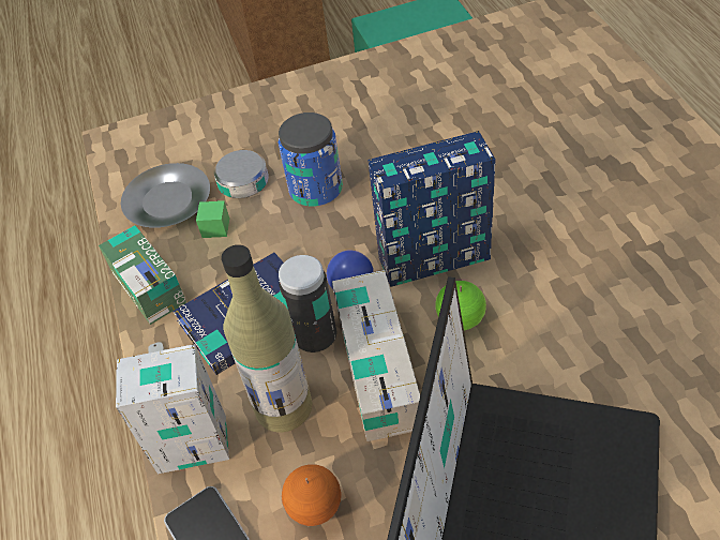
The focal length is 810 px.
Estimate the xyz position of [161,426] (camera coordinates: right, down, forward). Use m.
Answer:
(-0.228, 0.180, 0.931)

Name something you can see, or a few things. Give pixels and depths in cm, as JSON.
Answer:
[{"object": "can", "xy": [241, 174], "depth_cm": 129.7}, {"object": "jar", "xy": [310, 159], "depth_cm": 120.1}, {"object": "box", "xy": [377, 355], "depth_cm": 101.2}]

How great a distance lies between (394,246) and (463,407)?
243mm

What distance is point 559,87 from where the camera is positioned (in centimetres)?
141.6

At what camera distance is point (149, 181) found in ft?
4.41

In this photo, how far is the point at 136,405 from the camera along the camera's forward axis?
0.89 m

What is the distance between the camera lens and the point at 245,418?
1.05m

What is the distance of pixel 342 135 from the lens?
1.39 metres

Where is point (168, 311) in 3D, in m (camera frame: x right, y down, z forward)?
(-0.276, 0.059, 1.169)

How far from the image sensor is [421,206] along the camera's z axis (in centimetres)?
105.9

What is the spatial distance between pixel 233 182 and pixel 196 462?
470 millimetres

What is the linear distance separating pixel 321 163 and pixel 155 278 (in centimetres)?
29.7

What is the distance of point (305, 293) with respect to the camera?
3.299 ft

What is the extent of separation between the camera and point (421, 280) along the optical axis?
1171mm

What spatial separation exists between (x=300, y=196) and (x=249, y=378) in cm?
40.4

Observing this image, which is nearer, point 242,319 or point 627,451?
point 242,319

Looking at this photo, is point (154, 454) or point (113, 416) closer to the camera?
point (154, 454)

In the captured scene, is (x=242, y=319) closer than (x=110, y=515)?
Yes
